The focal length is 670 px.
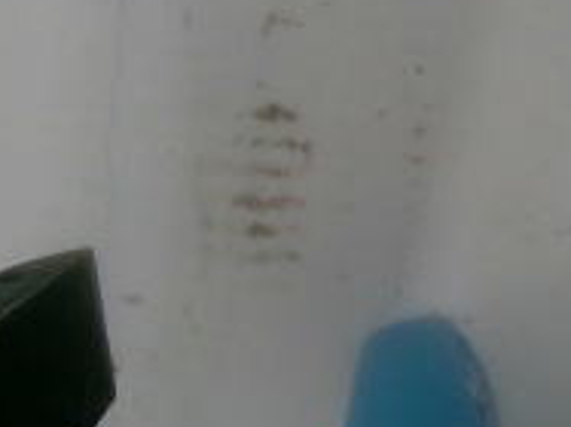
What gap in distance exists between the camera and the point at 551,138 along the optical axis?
0.238 m

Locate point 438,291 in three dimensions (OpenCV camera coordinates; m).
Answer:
(0.060, 0.030, 0.253)

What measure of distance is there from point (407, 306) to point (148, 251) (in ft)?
0.346

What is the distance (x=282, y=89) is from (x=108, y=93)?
67 millimetres

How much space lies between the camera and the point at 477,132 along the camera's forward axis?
0.797ft

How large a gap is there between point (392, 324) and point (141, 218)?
0.107 meters

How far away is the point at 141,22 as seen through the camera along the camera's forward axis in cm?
26.0

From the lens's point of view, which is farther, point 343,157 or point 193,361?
point 193,361

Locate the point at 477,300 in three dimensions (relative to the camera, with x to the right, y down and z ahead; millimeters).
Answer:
(75, 34, 251)

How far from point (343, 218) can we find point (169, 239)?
2.75 inches

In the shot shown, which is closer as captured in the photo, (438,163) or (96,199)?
(438,163)

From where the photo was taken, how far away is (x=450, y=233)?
0.818 ft

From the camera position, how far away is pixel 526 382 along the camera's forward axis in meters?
0.252

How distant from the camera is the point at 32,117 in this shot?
10.72 inches

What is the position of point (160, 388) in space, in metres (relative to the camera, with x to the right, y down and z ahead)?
(-0.051, 0.073, 0.280)

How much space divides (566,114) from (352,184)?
8.4 cm

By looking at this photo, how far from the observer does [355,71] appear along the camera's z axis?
0.248m

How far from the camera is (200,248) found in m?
0.268

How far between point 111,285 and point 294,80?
0.110m

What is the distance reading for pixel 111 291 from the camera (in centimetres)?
27.7

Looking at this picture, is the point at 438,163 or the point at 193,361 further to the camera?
the point at 193,361
